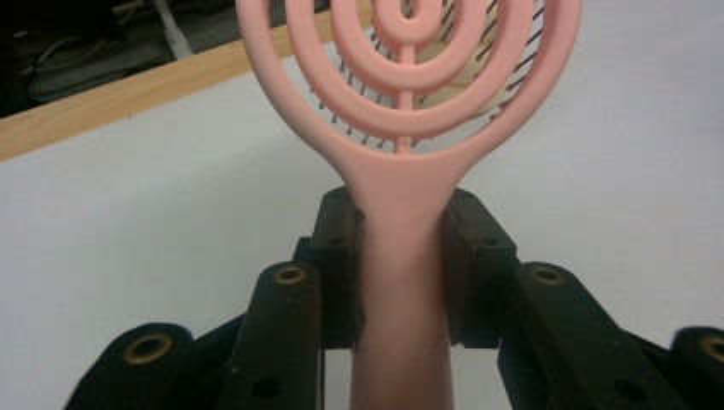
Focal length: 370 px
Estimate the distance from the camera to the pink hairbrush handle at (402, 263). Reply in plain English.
It's about 0.079 m away.
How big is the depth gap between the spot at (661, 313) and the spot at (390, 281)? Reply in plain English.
Something like 0.120 m.
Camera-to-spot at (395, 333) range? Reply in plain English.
Maybe 0.079 m.
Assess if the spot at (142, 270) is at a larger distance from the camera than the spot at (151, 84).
No
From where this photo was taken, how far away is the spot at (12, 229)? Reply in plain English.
The depth is 0.242 m.
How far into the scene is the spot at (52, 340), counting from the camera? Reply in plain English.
The depth is 0.198 m.
